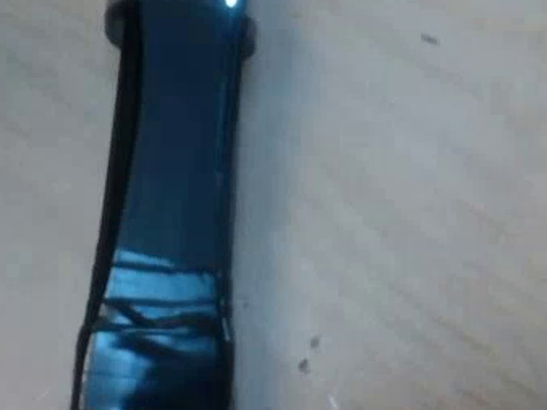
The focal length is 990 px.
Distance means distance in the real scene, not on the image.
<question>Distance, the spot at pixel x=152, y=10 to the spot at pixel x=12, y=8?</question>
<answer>about 4.9 centimeters</answer>
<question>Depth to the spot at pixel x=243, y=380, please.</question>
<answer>about 18.2 centimeters</answer>
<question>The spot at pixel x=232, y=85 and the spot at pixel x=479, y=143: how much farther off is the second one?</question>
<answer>about 3.8 centimeters</answer>
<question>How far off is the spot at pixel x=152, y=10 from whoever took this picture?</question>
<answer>about 16.2 centimeters</answer>
